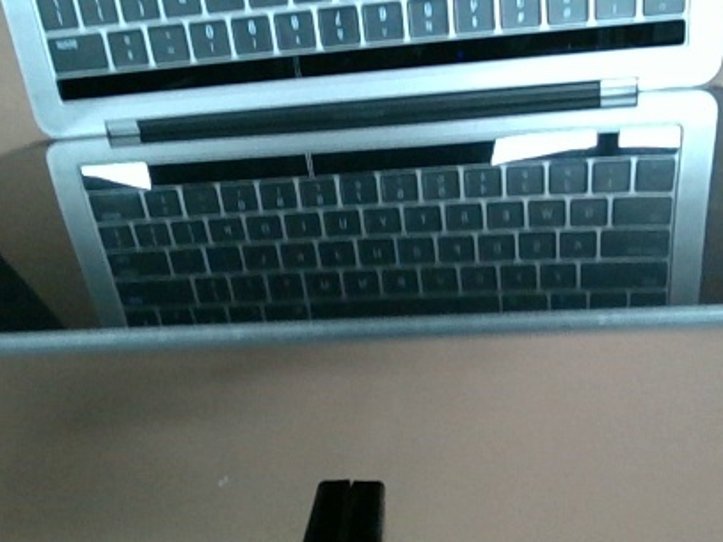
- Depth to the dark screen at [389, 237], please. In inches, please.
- 12 in
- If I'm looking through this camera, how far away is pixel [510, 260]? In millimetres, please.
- 304 mm
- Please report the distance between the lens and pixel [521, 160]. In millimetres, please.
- 294 mm
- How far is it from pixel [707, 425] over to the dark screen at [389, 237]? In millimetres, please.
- 190 mm
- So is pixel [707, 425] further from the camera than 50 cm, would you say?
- nope
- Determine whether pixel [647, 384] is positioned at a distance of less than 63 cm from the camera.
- yep
